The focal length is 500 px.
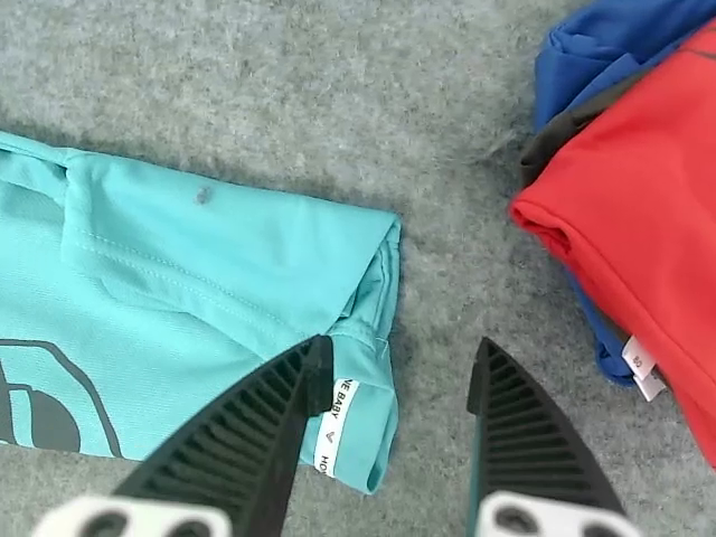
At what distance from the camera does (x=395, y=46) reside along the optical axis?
23.1cm

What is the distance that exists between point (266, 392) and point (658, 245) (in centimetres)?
13.8

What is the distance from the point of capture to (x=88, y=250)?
0.221 m

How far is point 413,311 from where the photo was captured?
0.242m

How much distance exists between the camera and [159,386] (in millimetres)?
236

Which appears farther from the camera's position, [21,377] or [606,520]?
[21,377]

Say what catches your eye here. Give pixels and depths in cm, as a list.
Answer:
- red shirt (639, 201): 17.2 cm
- teal hem (225, 280): 22.4 cm

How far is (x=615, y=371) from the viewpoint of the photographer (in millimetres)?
229

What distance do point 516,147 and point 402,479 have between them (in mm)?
170

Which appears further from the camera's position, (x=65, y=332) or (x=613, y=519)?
(x=65, y=332)

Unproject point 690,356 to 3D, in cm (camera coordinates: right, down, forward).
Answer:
(11.1, 3.0, 17.4)

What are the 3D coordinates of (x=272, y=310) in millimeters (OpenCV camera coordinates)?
(-42, 18, 223)

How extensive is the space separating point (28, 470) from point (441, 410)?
0.656 feet

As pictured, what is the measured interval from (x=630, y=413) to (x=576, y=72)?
0.165 metres

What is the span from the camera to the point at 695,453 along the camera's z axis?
0.256 m

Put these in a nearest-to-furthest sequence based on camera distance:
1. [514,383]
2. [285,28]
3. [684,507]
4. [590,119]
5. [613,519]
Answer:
[613,519], [514,383], [590,119], [285,28], [684,507]

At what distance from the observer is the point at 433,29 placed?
0.231m

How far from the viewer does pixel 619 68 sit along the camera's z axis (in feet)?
0.672
